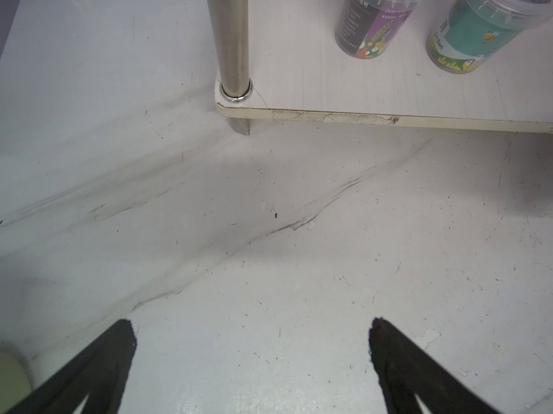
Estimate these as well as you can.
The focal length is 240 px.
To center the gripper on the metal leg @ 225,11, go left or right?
left
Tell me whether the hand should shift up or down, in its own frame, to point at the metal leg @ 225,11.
up
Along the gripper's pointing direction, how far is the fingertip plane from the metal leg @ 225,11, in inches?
4.6 inches
